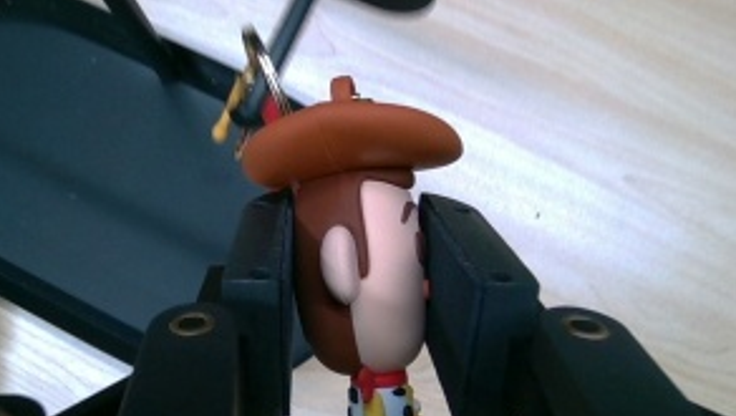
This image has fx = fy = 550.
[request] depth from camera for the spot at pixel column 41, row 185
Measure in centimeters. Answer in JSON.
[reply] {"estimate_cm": 28.5}
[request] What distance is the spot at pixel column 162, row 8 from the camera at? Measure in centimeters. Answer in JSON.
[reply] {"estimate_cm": 30.4}
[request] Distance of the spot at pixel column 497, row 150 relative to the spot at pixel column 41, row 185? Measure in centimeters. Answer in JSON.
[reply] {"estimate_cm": 25.2}
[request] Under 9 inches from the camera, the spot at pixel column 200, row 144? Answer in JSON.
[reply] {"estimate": false}
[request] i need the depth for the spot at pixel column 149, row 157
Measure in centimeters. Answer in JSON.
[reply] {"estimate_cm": 29.2}
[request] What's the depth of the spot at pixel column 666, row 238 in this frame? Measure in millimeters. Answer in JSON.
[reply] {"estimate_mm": 308}
